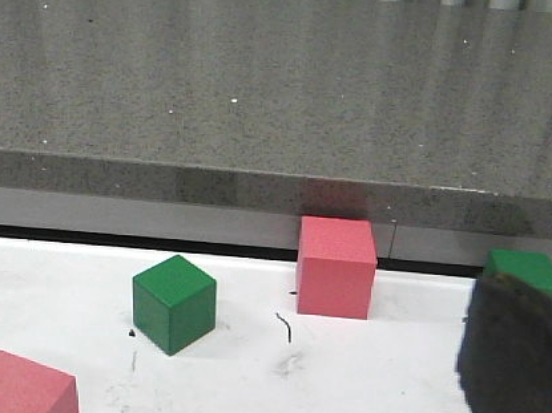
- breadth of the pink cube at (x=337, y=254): 2.4 inches.
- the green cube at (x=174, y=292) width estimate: 2.9 inches.
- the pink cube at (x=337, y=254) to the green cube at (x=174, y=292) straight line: 5.3 inches.
